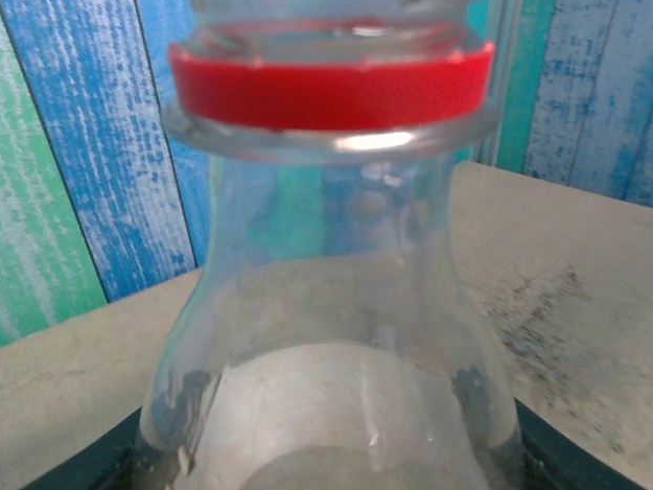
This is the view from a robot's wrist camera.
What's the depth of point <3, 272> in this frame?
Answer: Approximately 34.1 centimetres.
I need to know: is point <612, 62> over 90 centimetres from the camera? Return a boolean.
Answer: false
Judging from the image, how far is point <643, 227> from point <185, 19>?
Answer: roughly 55.8 centimetres
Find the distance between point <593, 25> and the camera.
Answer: It's about 57.2 centimetres away.
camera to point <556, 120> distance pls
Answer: 65.1 centimetres from the camera.
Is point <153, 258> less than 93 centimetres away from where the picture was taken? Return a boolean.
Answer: true
